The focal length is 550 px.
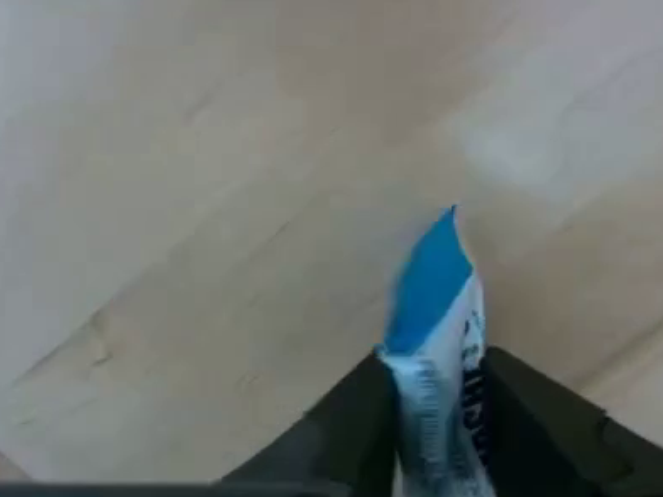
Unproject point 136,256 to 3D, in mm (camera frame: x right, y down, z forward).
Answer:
(-37, 2, 109)

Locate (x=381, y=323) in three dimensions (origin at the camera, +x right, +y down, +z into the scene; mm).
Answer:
(10, 15, 111)

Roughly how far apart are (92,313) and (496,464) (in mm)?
82

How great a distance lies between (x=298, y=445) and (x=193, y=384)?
55mm

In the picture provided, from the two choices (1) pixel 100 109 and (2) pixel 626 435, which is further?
(1) pixel 100 109

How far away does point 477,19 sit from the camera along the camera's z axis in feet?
0.320

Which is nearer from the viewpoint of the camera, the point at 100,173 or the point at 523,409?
the point at 523,409

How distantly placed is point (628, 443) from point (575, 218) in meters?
0.054

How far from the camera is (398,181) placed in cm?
10.5

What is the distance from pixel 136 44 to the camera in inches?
3.95

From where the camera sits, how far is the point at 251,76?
3.97 inches

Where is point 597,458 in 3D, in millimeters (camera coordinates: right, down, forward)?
(31, 24, 59)

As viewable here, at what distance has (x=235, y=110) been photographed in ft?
0.336

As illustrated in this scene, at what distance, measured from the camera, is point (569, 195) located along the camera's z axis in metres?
0.104

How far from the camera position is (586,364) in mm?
113

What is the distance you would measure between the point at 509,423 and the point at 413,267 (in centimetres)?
3.6

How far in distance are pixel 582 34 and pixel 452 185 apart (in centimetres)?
3.6

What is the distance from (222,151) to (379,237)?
0.033 metres

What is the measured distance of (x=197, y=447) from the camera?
11.9 centimetres

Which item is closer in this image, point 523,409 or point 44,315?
point 523,409

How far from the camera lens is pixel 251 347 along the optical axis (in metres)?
0.113
